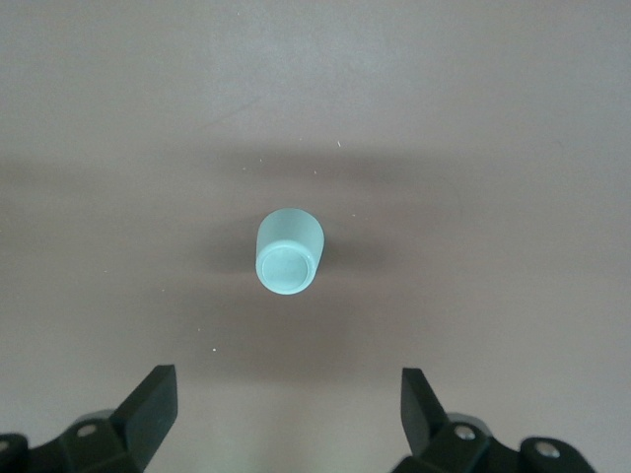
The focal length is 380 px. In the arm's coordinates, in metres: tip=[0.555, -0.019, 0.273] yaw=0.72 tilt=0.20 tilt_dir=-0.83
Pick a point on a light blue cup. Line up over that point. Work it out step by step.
Light blue cup: at (290, 240)
Going straight down, the gripper lands at: (303, 223)
Offset right in the picture ≈ -0.011 m
Offset up in the picture ≈ -0.004 m
Picture right, in the arm's axes = (cos(yaw), sin(yaw)) = (cos(0.72), sin(0.72)) = (0.752, 0.659)
Picture up, in the arm's axes = (-sin(yaw), cos(yaw)) = (-0.659, 0.752)
Move = offset right × picture right + offset up × picture up = -0.011 × (0.752, 0.659) + (-0.004) × (-0.659, 0.752) = (-0.006, -0.010) m
Goal = tip + move = (0.555, -0.019) + (-0.006, -0.010) = (0.549, -0.029) m
Length of the move = √((-0.006)² + (-0.010)²) = 0.012 m
Lined up before moving (within 0.02 m)? 0.012 < 0.02, so yes
